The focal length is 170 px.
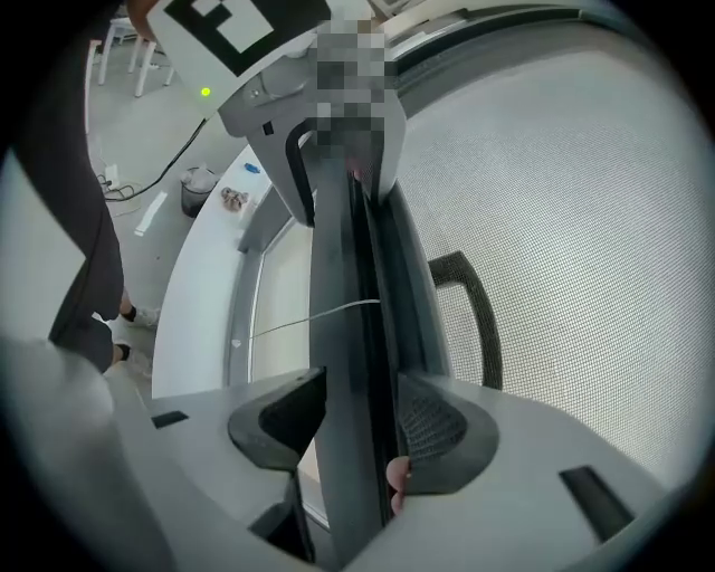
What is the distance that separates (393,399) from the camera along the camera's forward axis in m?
0.102

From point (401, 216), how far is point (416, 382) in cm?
12.4

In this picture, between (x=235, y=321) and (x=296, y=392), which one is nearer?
(x=296, y=392)

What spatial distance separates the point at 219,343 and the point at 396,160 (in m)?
0.775

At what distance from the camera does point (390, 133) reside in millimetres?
99

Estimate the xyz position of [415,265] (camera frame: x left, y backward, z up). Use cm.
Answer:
(-4.0, -12.0, 1.6)

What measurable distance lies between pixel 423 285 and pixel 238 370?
2.340 ft

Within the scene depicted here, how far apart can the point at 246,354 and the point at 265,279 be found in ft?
1.001

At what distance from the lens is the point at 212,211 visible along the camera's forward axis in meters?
0.566

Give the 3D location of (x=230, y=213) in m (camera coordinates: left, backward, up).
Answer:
(0.585, -0.616, 0.329)

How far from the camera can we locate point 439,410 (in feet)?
0.197

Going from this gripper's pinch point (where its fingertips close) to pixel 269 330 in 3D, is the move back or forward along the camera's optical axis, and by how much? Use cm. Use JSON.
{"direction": "forward", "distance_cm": 44.4}

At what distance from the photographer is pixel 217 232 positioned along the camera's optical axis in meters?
0.572

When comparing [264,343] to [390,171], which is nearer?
[390,171]

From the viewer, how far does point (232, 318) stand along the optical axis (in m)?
0.576

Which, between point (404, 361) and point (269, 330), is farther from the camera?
point (269, 330)

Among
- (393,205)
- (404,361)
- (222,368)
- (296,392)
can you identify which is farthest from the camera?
(222,368)

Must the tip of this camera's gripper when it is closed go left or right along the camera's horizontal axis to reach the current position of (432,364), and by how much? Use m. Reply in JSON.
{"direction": "right", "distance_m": 0.054}

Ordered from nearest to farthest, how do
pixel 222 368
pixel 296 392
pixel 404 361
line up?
pixel 296 392, pixel 404 361, pixel 222 368

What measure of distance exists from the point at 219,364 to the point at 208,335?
119 millimetres

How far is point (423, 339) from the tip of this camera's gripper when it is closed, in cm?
5.3

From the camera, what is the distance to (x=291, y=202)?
4.94 inches

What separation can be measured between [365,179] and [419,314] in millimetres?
128

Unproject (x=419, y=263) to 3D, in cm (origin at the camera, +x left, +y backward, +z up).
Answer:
(-4.3, -12.0, 1.8)

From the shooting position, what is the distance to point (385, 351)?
0.111 m

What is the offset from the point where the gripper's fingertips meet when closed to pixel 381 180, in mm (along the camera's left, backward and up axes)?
(-25, -22, 143)

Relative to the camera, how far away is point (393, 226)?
13.6cm
